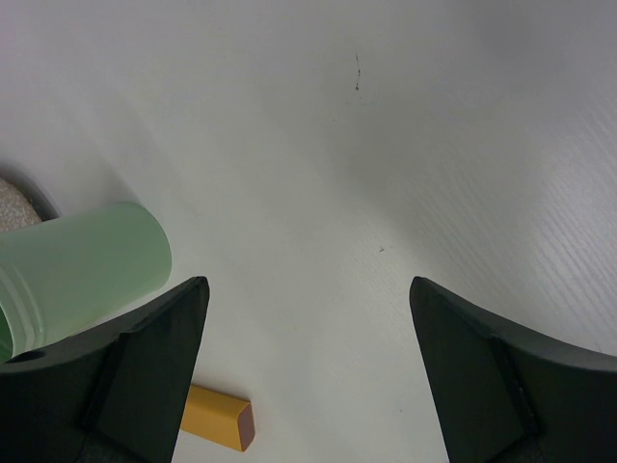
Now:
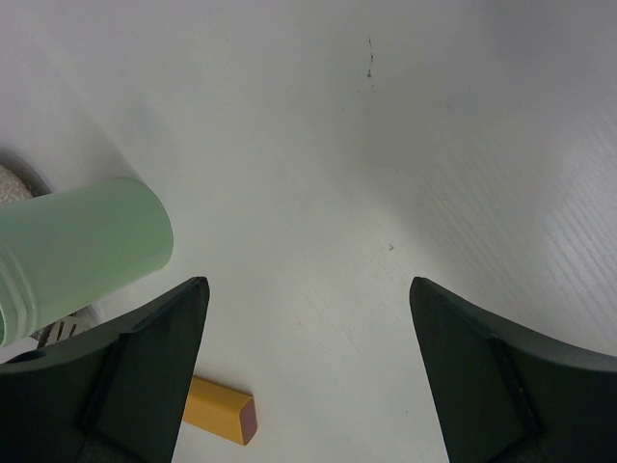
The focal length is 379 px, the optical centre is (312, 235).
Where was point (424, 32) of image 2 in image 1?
[406, 48]
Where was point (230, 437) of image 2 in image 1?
[228, 443]
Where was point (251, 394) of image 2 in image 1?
[248, 400]
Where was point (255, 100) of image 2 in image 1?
[251, 113]
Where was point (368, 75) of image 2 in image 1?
[356, 88]
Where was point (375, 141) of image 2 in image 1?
[364, 149]
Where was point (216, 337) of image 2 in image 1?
[214, 343]
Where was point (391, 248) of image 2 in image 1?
[382, 250]
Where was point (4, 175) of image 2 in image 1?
[5, 189]
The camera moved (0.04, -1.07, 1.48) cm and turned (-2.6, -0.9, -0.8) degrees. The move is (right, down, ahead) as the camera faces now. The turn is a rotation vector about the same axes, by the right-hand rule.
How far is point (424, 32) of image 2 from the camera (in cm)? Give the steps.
Same point in image 1: (406, 48)
Lens distortion: small
Without the rotation = (406, 48) rotated by (2.6, 0.9, 0.8) degrees = (417, 27)
Disparity in x = 417 - 424 = -7 px, too small to triangulate
Depth by eye ≈ 22.6 cm
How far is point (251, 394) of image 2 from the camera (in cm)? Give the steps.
Same point in image 1: (248, 400)
Lens distortion: small
Without the rotation = (248, 400) rotated by (2.6, 0.9, 0.8) degrees = (253, 379)
Disparity in y = 379 - 394 = -15 px
Pixels from centre = 379 - 235 = 144 px
Depth = (focal length · move down - pixels from centre · move ahead) / disparity = (379 · (-1.07) - 144 · 1.48) / (-15) = (-405.53 - 213.12) / (-15) = -618.65 / (-15) = 41.2 cm
